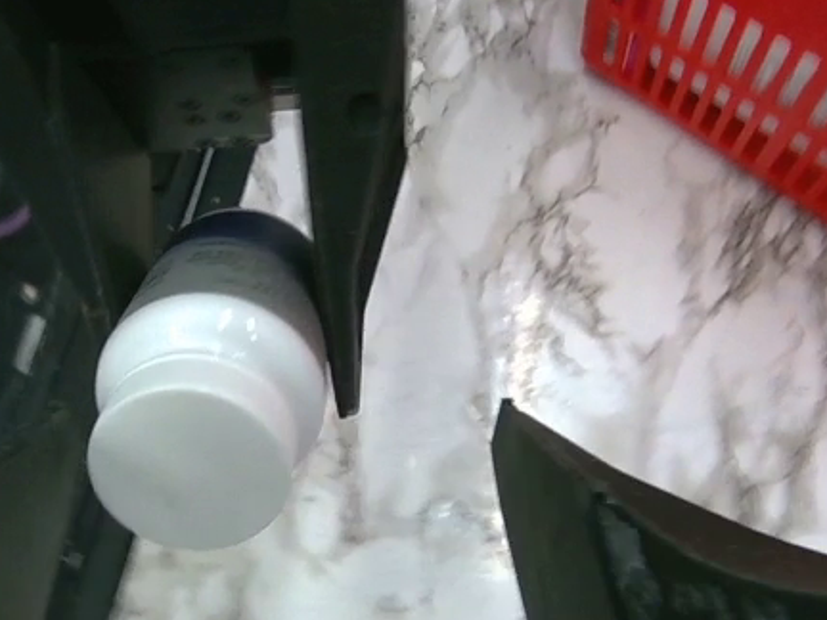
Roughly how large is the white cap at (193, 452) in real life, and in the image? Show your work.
Physical span ≈ 3.8 cm
Endpoints: (99, 419), (290, 487)
Apparent span = √((290 − 99)² + (487 − 419)²) = 203 px
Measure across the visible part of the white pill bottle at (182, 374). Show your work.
Physical span ≈ 4.8 cm
Endpoints: (97, 365), (326, 391)
Apparent span = √((326 − 97)² + (391 − 365)²) = 230 px
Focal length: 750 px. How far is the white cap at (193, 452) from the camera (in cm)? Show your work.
Distance from the camera = focal length × physical span / apparent span = 750 × 3.8 / 203 = 14.0 cm
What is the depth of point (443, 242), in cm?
45.2
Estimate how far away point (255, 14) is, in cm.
15.9
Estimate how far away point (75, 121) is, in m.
0.163
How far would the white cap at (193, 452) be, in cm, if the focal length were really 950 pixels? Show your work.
Distance from the camera = focal length × physical span / apparent span = 950 × 3.8 / 203 = 17.8 cm
